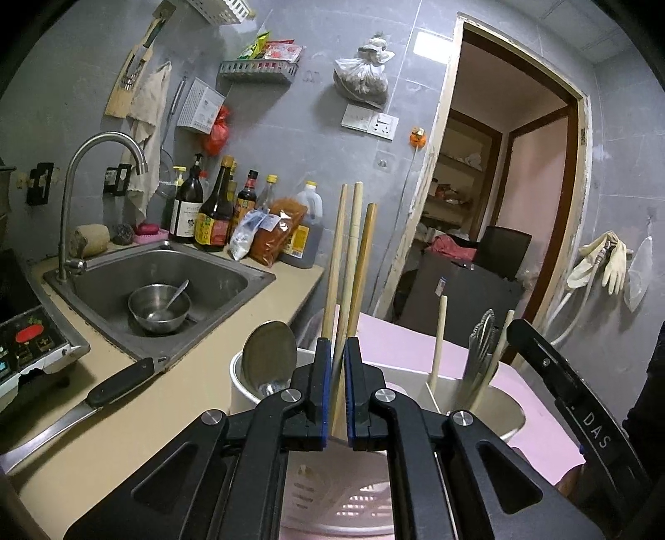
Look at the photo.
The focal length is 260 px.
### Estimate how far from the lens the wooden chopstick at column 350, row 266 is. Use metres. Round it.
Its depth is about 0.15m.

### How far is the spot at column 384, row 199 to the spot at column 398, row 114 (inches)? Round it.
I'd say 12in.

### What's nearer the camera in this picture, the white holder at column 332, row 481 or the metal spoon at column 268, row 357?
That's the white holder.

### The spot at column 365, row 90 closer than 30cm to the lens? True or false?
false

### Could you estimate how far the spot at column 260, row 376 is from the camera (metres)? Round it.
The spot at column 260, row 376 sits about 0.13m away.

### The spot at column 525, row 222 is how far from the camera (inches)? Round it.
Depth: 49in.

